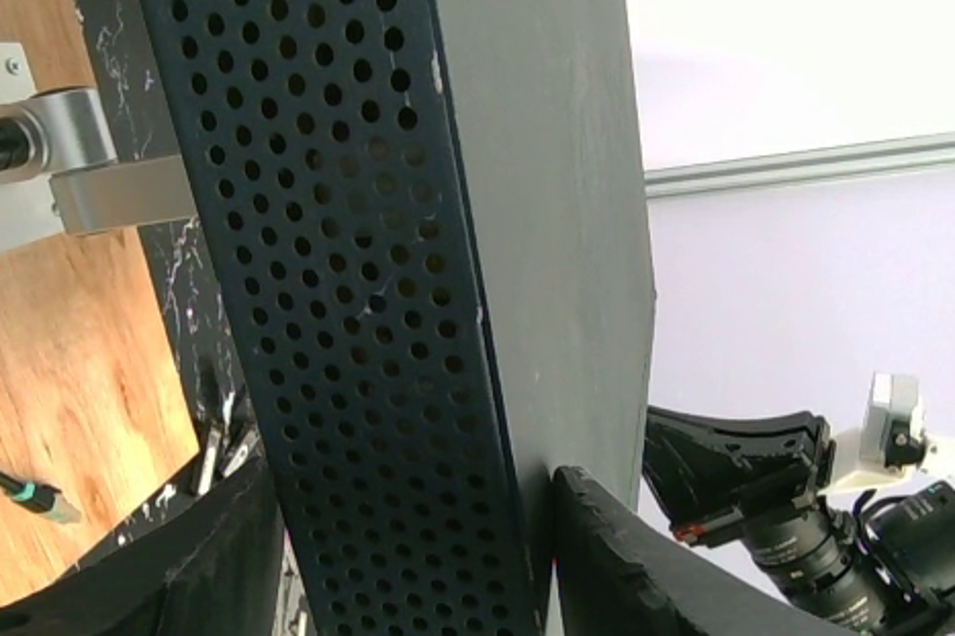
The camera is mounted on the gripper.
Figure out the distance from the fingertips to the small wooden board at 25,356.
33.8 cm.
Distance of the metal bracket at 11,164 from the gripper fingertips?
30.6 cm.
